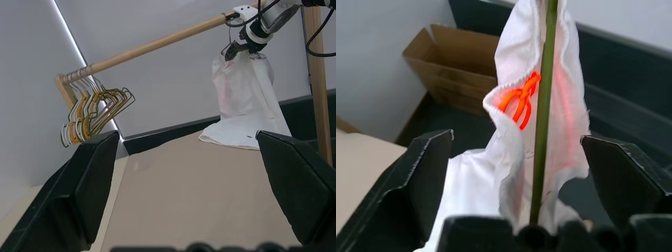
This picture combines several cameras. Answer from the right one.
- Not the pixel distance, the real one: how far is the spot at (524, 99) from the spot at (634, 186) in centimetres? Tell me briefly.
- Straight line: 7.0 cm.
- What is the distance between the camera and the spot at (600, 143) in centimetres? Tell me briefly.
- About 8.9 cm.
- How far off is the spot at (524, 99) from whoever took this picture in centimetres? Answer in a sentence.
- It's roughly 12.0 cm from the lens.
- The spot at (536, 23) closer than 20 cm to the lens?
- Yes
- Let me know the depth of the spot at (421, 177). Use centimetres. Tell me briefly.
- 6.6 cm.
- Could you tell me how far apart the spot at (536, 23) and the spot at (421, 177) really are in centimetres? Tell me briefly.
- Around 10.1 cm.
